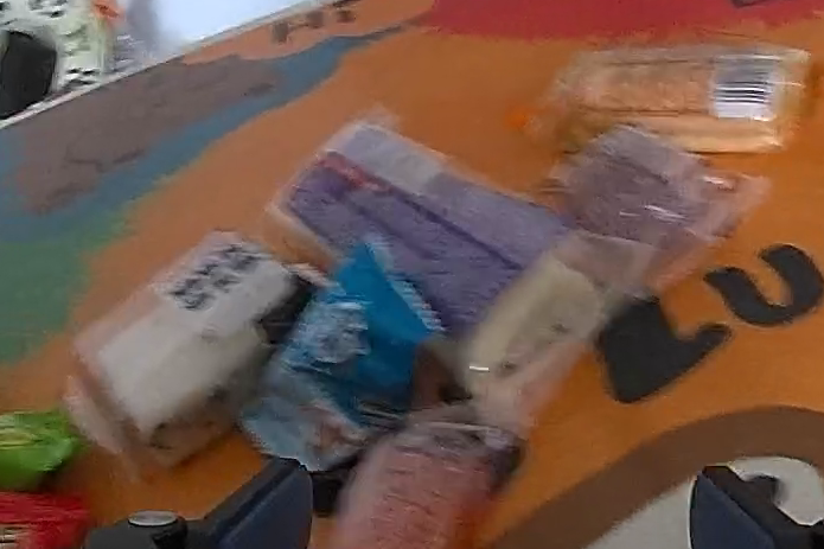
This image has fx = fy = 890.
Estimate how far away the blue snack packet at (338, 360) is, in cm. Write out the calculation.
Actual span ≈ 3.3 cm
Edge pixels: (293, 330), (411, 408)
Span in the image = √((411 - 293)² + (408 - 330)²) = 141 px
Depth = focal length · actual span / span in the image = 890 · 3.3 / 141 = 20.8 cm
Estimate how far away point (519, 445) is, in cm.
20.2
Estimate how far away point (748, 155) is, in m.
0.275
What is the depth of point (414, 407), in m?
0.195
